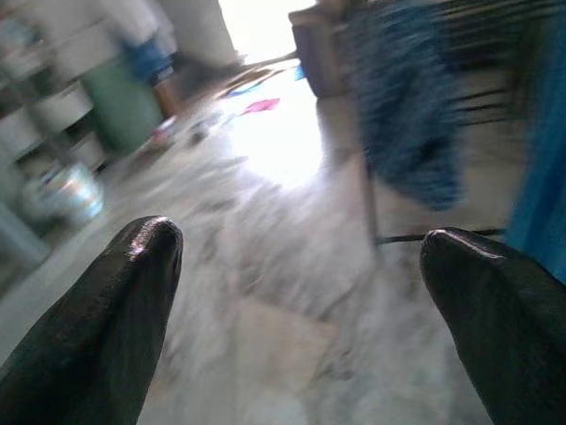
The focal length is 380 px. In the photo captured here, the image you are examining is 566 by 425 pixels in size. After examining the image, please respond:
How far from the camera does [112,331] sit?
61 mm

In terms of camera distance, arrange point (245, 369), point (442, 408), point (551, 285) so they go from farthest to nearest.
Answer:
point (245, 369) > point (442, 408) > point (551, 285)

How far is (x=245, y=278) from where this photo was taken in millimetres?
1224

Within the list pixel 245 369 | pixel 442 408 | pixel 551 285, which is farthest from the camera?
pixel 245 369

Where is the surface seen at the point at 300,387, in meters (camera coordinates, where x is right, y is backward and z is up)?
(0.041, -0.889, -0.410)

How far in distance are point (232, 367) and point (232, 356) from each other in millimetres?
31

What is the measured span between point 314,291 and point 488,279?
105.5 cm

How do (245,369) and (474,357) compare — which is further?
(245,369)

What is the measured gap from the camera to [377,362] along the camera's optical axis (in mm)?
890

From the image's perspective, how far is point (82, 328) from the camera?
59 mm

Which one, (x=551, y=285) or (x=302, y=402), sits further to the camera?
(x=302, y=402)

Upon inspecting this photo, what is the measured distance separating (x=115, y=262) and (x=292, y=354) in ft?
3.13

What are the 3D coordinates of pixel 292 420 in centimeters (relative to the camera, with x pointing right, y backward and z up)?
(2.2, -84.0, -46.1)

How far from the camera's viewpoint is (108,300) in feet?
0.21

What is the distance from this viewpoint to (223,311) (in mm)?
1134

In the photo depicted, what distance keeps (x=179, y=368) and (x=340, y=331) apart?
0.44 meters

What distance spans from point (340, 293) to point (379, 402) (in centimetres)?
31.5

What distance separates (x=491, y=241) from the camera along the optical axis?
8.1cm

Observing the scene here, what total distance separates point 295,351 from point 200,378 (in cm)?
25.6

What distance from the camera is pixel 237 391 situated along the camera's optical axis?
36.23 inches

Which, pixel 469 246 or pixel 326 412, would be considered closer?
pixel 469 246

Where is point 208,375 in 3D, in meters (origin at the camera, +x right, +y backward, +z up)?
(-0.191, -0.974, -0.418)

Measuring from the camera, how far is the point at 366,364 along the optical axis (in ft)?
2.93
